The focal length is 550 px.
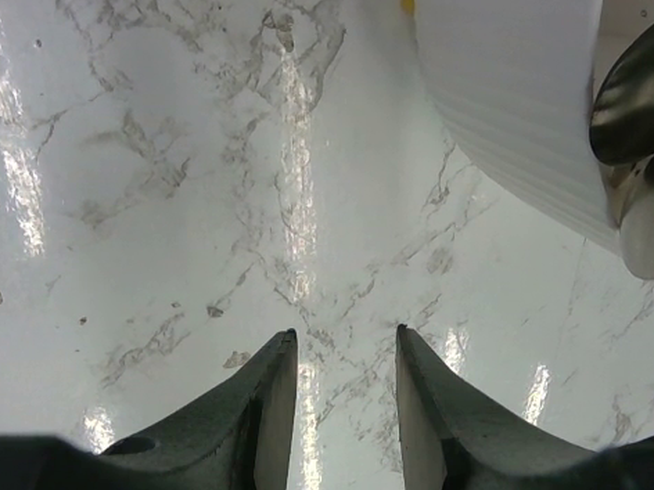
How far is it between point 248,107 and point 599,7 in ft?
0.36

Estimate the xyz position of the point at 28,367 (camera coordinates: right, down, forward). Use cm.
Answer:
(-10.3, 4.2, 18.9)

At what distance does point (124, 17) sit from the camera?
0.511ft

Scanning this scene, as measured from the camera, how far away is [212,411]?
0.09 metres

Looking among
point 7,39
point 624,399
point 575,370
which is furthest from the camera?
point 624,399

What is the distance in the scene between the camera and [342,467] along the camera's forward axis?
264 mm

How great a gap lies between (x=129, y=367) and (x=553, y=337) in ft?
0.67

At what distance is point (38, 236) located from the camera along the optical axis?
17.2 centimetres

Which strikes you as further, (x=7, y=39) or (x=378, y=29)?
(x=378, y=29)

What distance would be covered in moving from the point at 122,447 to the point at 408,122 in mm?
156

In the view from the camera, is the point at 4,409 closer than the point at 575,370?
Yes

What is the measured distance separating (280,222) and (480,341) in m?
0.12

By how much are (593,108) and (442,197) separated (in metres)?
0.12

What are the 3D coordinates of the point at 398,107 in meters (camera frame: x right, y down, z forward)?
(0.025, -0.049, 0.194)

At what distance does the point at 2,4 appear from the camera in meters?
0.15

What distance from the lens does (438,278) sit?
23.3 cm

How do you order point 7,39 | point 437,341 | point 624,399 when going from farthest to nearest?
point 624,399 → point 437,341 → point 7,39

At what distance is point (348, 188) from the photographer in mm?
201

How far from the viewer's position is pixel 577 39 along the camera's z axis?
97mm

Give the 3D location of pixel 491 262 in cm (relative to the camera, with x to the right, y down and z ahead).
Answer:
(7.3, 0.8, 23.9)

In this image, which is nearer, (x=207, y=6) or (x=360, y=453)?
(x=207, y=6)

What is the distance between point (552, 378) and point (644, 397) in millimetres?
92

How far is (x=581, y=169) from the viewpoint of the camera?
11.3cm
